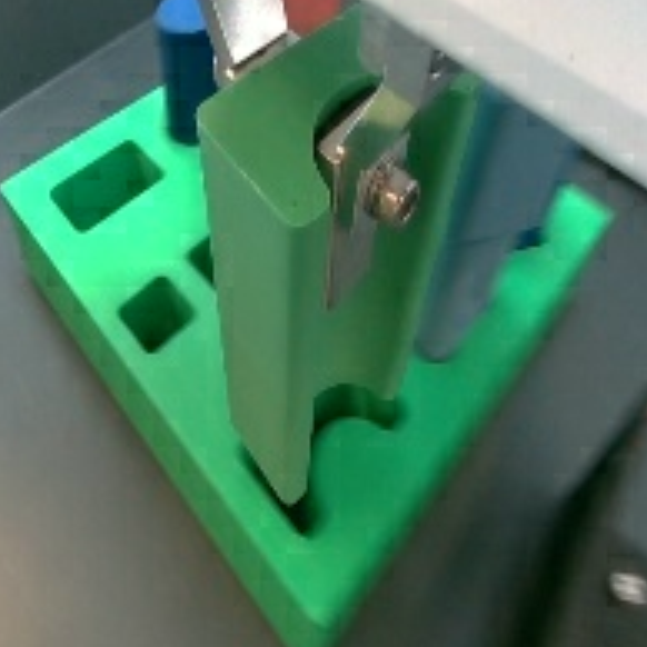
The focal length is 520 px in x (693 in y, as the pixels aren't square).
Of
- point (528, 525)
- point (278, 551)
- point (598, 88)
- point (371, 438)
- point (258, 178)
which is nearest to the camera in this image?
point (598, 88)

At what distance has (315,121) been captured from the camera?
0.395 feet

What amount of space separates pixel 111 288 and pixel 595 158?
34.7cm

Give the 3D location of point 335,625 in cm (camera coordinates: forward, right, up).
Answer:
(19.0, 0.4, -8.3)

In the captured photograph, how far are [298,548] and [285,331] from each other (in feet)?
0.255

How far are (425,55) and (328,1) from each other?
25.4 cm

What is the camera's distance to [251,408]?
166mm

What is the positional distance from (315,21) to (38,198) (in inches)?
7.11

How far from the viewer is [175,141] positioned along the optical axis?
287 millimetres

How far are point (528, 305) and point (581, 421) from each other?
68 millimetres

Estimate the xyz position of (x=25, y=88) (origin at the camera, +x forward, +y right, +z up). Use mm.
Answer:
(374, -224, 133)

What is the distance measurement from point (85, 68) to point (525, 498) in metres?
0.387

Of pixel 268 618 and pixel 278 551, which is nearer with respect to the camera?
pixel 278 551

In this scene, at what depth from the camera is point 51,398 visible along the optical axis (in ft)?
0.833

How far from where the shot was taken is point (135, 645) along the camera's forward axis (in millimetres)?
203

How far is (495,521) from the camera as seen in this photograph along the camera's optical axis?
249mm

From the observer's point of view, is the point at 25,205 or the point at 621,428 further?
the point at 25,205

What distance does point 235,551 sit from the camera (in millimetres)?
204

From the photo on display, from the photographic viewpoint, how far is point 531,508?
0.255m

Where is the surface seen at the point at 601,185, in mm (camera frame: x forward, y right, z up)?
(387, 196, 73)

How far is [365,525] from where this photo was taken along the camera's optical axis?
0.620ft

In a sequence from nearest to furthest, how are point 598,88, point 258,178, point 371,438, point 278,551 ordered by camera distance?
point 598,88
point 258,178
point 278,551
point 371,438

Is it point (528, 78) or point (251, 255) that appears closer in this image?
point (528, 78)
